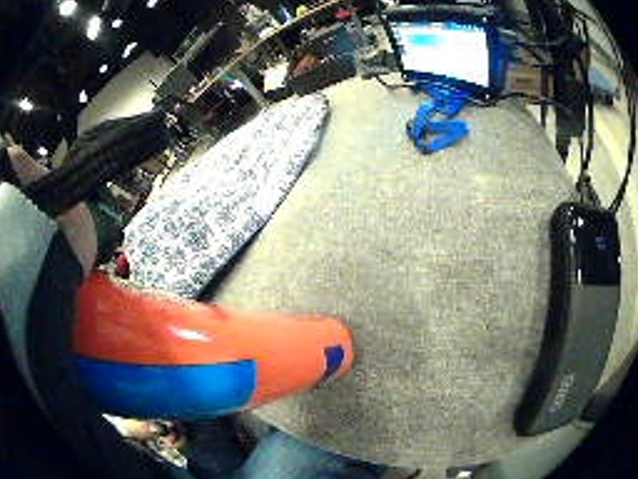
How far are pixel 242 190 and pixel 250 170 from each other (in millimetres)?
33

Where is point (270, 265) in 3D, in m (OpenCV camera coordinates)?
(-0.051, 0.028, 0.194)

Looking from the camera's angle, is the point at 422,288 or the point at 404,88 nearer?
the point at 422,288

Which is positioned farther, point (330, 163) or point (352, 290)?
point (330, 163)

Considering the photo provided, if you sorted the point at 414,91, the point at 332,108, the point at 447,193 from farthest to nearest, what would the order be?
1. the point at 332,108
2. the point at 414,91
3. the point at 447,193

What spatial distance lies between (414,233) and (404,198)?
33 mm

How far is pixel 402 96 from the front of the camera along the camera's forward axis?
0.609 ft

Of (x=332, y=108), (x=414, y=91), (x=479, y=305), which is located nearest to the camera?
(x=479, y=305)

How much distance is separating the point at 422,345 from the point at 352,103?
0.959ft

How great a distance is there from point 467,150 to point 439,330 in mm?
149

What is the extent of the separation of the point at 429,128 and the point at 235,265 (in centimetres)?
26.2

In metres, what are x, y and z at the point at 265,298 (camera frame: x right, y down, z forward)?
(-0.053, 0.059, 0.182)

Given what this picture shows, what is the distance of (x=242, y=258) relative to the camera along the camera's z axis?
219 mm

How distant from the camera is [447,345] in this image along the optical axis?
0.096 m

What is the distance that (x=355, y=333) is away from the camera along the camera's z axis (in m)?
0.131

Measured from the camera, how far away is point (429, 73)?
145mm

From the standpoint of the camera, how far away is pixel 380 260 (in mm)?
141

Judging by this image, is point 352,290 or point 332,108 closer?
point 352,290

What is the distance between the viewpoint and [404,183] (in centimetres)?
15.1

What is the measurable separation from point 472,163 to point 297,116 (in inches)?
8.99

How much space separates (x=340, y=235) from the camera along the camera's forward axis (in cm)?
16.6

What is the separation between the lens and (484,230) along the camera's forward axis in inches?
4.14

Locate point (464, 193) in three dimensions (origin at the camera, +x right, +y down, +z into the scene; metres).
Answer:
(0.114, -0.034, 0.120)
